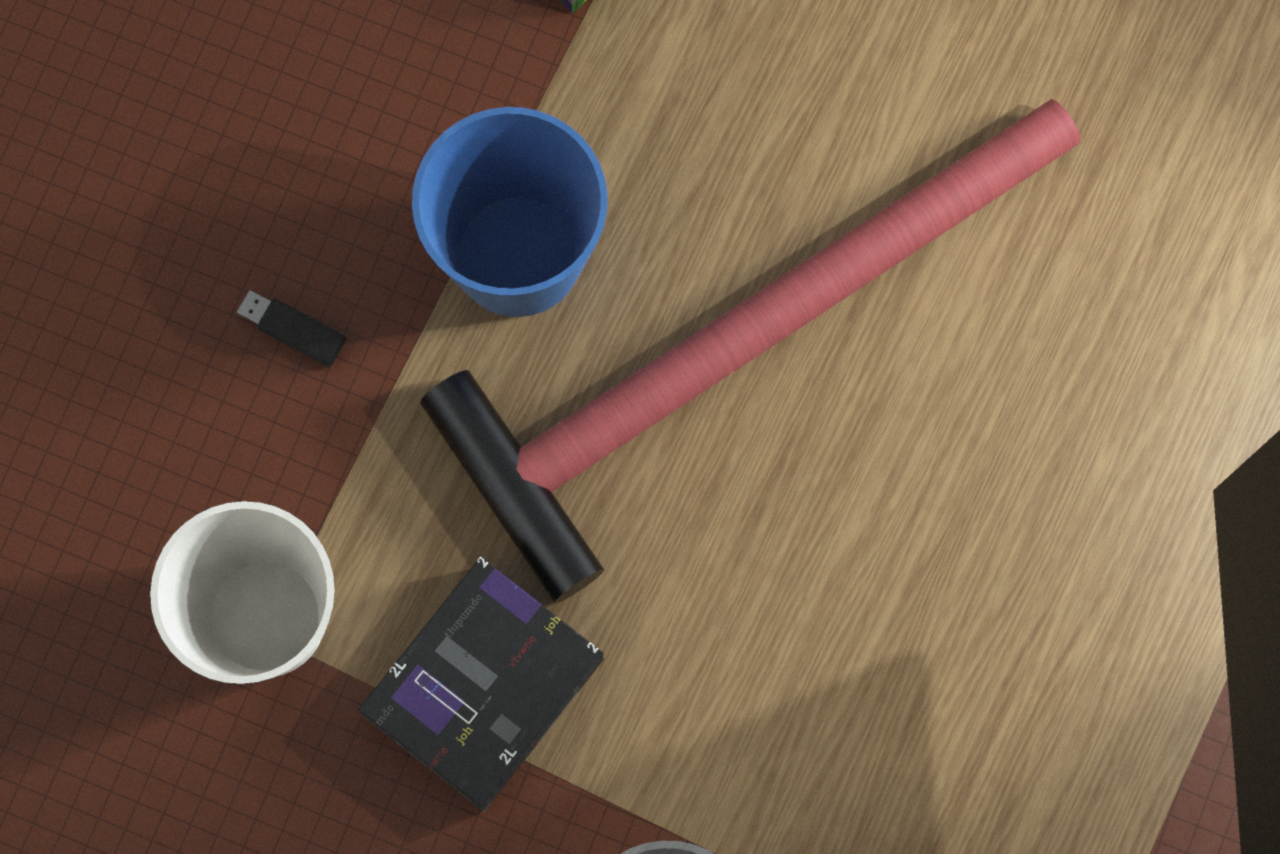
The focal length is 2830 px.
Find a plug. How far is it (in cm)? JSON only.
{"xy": [293, 328], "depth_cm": 129.4}
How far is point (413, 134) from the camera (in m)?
1.324
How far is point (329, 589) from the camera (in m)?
1.201
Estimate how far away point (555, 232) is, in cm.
131.0
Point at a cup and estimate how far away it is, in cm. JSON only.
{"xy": [242, 592], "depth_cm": 127.5}
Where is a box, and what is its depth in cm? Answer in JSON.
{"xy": [481, 684], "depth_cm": 124.3}
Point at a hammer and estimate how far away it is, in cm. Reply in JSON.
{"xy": [714, 352], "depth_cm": 127.6}
